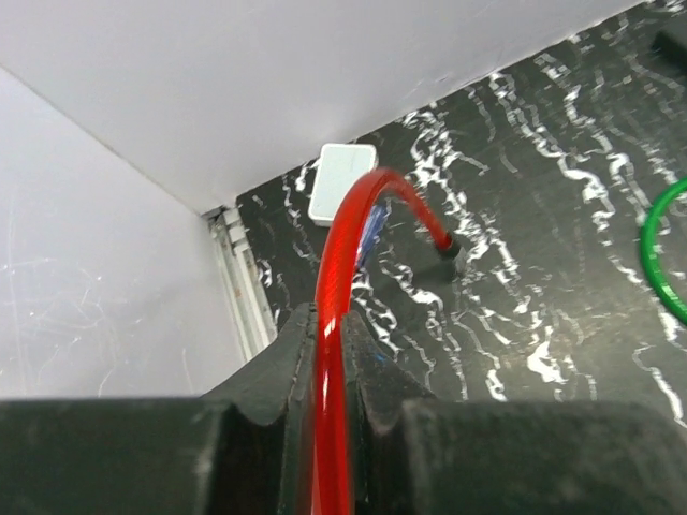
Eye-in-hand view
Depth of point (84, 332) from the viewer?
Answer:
It's about 331 millimeters away.
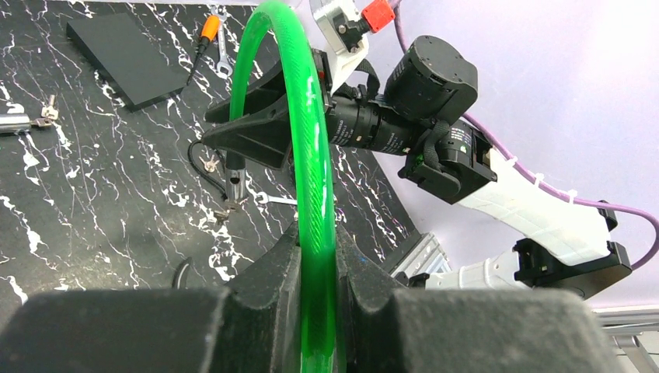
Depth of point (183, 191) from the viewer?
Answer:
It's about 559 millimeters away.
